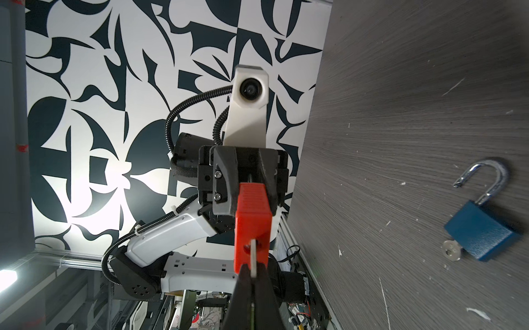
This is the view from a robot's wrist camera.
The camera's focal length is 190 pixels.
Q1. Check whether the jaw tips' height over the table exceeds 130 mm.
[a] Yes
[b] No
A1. [a]

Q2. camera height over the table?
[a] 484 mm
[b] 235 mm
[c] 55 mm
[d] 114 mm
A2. [b]

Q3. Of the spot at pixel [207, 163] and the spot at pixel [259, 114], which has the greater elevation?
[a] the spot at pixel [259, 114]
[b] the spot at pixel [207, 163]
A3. [b]

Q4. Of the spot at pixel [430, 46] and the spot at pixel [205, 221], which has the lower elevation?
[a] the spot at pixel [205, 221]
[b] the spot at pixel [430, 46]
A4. [b]

